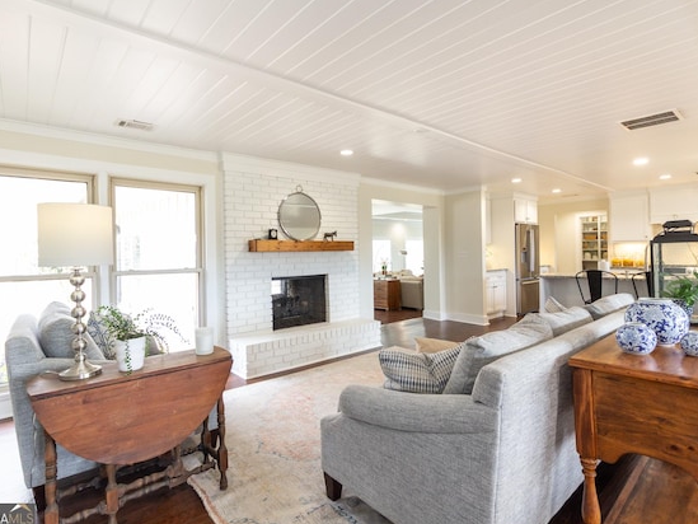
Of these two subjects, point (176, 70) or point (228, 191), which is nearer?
point (176, 70)

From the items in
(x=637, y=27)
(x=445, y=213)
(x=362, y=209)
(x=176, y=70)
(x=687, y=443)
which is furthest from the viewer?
(x=445, y=213)

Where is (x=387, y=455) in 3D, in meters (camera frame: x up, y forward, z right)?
(-0.82, 1.60, 0.16)

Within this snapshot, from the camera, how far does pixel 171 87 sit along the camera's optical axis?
2.53m

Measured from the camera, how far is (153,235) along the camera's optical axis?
12.9 ft

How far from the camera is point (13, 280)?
327cm

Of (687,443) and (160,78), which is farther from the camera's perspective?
(160,78)

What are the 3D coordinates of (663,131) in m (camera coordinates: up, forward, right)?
(1.22, 3.44, 2.94)

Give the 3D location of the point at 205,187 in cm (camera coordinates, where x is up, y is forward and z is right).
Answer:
(81, 416, -155)

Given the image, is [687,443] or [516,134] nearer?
[687,443]

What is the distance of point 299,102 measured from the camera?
2800 millimetres

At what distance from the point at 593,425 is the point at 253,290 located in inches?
143

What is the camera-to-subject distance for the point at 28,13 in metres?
1.74

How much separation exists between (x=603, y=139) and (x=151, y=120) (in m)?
4.20

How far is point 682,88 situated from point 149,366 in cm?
372

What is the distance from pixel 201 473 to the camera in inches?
88.8

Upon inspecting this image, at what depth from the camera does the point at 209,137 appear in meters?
3.65

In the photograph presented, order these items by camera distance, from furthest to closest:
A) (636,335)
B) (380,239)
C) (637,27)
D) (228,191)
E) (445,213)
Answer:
(380,239)
(445,213)
(228,191)
(637,27)
(636,335)

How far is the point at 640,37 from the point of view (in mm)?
1913

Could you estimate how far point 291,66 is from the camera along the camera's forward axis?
2266 millimetres

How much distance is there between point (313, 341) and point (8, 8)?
142 inches

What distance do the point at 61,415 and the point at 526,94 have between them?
10.6ft

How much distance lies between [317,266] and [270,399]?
2021mm
